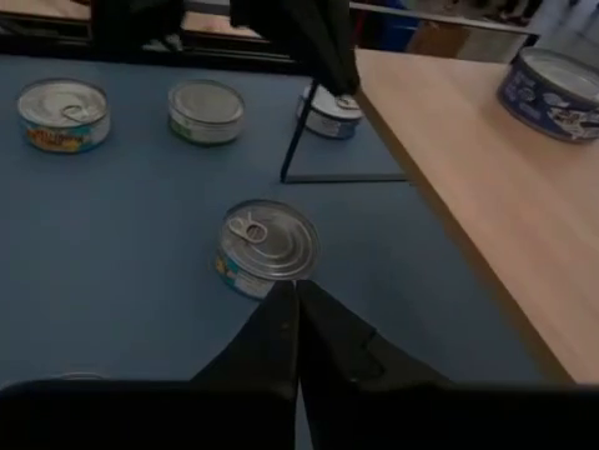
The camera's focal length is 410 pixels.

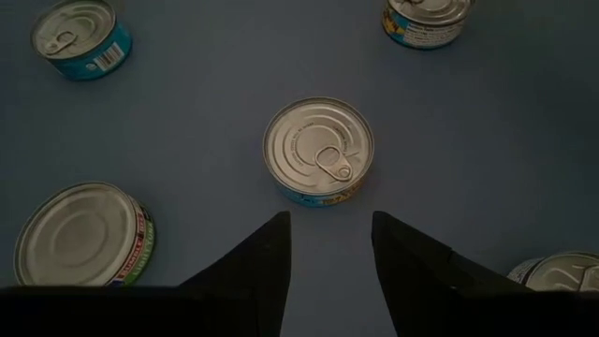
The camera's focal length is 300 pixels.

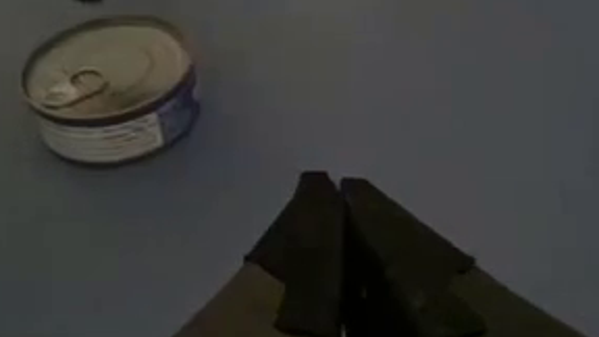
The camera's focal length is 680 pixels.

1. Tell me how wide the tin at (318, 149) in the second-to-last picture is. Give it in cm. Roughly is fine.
8 centimetres
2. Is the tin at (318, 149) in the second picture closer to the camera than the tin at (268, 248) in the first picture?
yes
